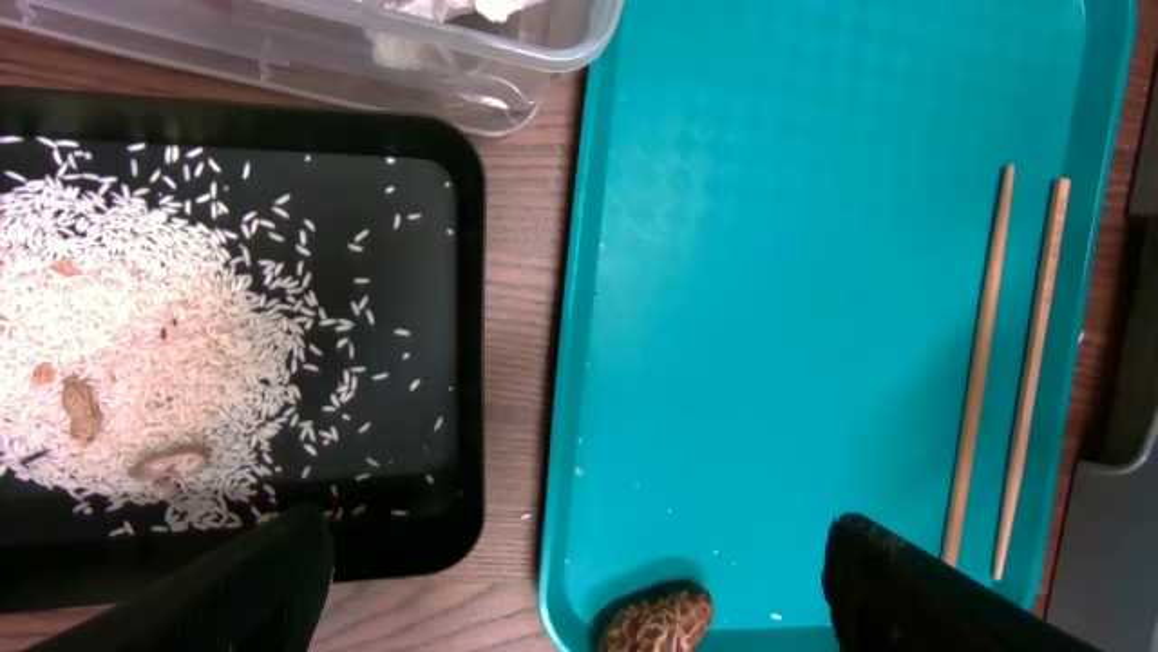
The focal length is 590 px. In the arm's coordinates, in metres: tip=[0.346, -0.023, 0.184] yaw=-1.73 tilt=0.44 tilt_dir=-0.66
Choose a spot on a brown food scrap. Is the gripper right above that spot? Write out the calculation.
Brown food scrap: at (78, 397)
Where the gripper would land: (490, 368)
Error right in the image ≈ -0.167 m
Error up in the image ≈ -0.008 m
Image right, in the arm's axes = (cos(yaw), sin(yaw)) = (cos(-1.73), sin(-1.73)) = (-0.159, -0.987)
Image up, in the arm's axes = (-sin(yaw), cos(yaw)) = (0.987, -0.159)
Move = error right × image right + error up × image up = -0.167 × (-0.159, -0.987) + (-0.008) × (0.987, -0.159) = (0.019, 0.166) m
Goal = tip + move = (0.346, -0.023) + (0.019, 0.166) = (0.365, 0.143) m
Length of the move = √(0.019² + 0.166²) = 0.167 m
Lined up (within 0.02 m)? 0.167 ≥ 0.02, so no
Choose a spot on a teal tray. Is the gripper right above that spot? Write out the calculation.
Teal tray: at (806, 127)
Where the gripper would land: (490, 368)
Error right in the image ≈ 0.161 m
Error up in the image ≈ 0.123 m
Image right, in the arm's axes = (cos(yaw), sin(yaw)) = (cos(-1.73), sin(-1.73)) = (-0.159, -0.987)
Image up, in the arm's axes = (-sin(yaw), cos(yaw)) = (0.987, -0.159)
Move = error right × image right + error up × image up = 0.161 × (-0.159, -0.987) + 0.123 × (0.987, -0.159) = (0.096, -0.178) m
Goal = tip + move = (0.346, -0.023) + (0.096, -0.178) = (0.442, -0.201) m
Length of the move = √(0.096² + (-0.178)²) = 0.202 m
Lined up (within 0.02 m)? 0.202 ≥ 0.02, so no
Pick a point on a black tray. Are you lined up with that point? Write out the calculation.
Black tray: at (69, 567)
Where the gripper would land: (490, 368)
Error right in the image ≈ -0.174 m
Error up in the image ≈ -0.079 m
Image right, in the arm's axes = (cos(yaw), sin(yaw)) = (cos(-1.73), sin(-1.73)) = (-0.159, -0.987)
Image up, in the arm's axes = (-sin(yaw), cos(yaw)) = (0.987, -0.159)
Move = error right × image right + error up × image up = -0.174 × (-0.159, -0.987) + (-0.079) × (0.987, -0.159) = (-0.050, 0.184) m
Goal = tip + move = (0.346, -0.023) + (-0.050, 0.184) = (0.296, 0.161) m
Length of the move = √((-0.050)² + 0.184²) = 0.191 m
Lined up (within 0.02 m)? 0.191 ≥ 0.02, so no
